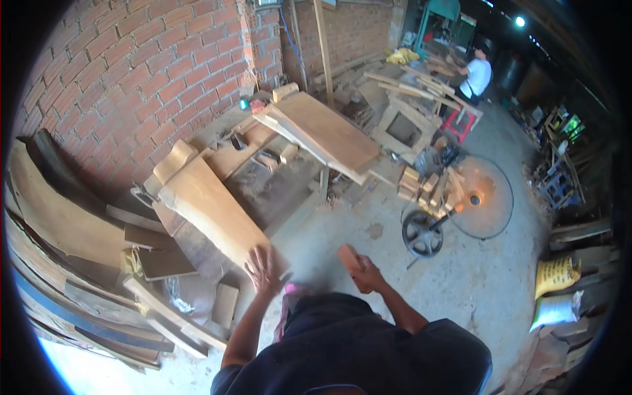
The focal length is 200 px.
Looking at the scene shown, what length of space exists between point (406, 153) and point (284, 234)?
128.8 centimetres

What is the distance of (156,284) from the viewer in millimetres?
719

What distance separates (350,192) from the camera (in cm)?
155.5

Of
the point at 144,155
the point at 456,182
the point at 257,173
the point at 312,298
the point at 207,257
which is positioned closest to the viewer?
the point at 312,298

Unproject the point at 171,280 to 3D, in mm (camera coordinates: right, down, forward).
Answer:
(-746, 425, 782)

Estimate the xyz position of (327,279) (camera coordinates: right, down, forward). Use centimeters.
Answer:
(7.0, 53.1, 125.0)

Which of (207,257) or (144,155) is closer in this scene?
(207,257)

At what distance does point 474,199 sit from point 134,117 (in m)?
1.79

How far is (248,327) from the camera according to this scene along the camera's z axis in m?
0.39

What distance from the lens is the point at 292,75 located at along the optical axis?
156.4 centimetres

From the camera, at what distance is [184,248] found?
0.62m

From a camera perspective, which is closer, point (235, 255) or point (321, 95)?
point (235, 255)

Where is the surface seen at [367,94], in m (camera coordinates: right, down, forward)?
(0.499, -1.015, 1.745)

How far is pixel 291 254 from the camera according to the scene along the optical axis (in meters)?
1.32

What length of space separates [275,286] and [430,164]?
1.84 m

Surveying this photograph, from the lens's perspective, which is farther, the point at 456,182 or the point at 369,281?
the point at 456,182

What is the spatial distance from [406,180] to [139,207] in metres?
1.96

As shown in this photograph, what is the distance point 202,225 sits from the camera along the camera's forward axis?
0.63m

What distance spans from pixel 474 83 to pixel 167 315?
3.09 metres

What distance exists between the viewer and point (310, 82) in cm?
169.3

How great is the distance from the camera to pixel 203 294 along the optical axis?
950 mm

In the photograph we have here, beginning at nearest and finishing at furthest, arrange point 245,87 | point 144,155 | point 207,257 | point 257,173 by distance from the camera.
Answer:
point 207,257 < point 257,173 < point 144,155 < point 245,87

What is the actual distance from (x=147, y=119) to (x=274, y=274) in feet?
3.52
